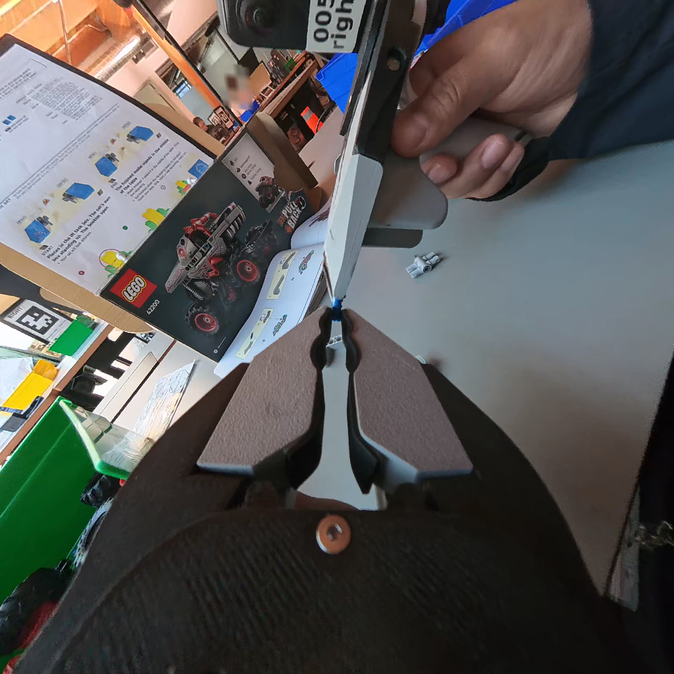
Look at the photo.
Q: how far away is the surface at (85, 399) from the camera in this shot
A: roughly 170.2 centimetres
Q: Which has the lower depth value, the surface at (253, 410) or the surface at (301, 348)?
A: the surface at (253, 410)
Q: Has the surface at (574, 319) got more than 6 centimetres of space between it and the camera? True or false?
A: true
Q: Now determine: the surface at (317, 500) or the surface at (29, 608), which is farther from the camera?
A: the surface at (29, 608)
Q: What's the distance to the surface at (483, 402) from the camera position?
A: roughly 14.6 centimetres
